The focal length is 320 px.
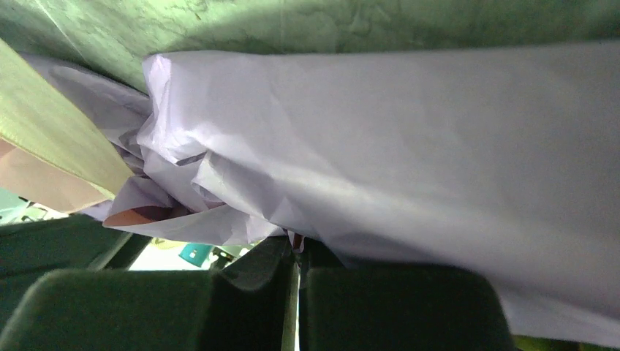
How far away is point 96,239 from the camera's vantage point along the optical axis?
6.28 inches

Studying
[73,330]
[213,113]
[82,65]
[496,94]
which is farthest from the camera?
[82,65]

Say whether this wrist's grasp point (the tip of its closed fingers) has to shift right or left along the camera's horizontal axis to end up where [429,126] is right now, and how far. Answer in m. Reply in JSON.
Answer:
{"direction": "right", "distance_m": 0.027}

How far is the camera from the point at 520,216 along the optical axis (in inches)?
2.12

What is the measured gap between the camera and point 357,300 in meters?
0.031

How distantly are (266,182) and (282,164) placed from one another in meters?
0.010

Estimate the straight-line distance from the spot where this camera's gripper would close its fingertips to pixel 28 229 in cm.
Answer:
13.4

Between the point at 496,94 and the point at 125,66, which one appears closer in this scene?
the point at 496,94

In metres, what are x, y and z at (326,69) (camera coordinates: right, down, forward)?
(0.002, -0.022, 0.066)

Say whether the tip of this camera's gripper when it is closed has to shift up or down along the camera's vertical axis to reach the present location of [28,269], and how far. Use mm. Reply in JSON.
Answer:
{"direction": "down", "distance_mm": 26}

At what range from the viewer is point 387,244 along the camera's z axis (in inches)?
2.82

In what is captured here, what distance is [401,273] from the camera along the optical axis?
0.109 ft

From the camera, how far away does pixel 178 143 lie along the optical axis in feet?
0.300

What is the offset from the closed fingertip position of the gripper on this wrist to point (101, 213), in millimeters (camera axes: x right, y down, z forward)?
(-98, 1, 3)

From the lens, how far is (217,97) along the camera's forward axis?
0.080 meters

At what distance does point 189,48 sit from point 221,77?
1.5 centimetres

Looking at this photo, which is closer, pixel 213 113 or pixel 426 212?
pixel 426 212

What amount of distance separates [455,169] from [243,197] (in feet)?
0.174

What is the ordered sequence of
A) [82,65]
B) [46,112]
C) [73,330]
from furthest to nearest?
[82,65] > [46,112] > [73,330]

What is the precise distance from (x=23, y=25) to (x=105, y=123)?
2.22 inches

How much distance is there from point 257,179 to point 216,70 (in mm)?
29

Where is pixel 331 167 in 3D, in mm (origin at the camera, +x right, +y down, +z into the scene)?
(3, -1, 68)

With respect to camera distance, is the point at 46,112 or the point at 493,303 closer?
the point at 493,303

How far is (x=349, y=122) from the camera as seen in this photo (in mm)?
65

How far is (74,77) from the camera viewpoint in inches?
4.89

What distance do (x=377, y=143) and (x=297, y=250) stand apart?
0.154ft

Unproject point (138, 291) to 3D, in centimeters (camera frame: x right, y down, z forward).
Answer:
(-1.8, 1.2, 3.2)
